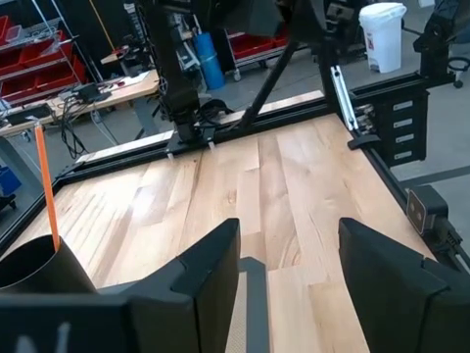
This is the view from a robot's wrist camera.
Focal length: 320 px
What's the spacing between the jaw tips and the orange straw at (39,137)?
about 30.6 centimeters
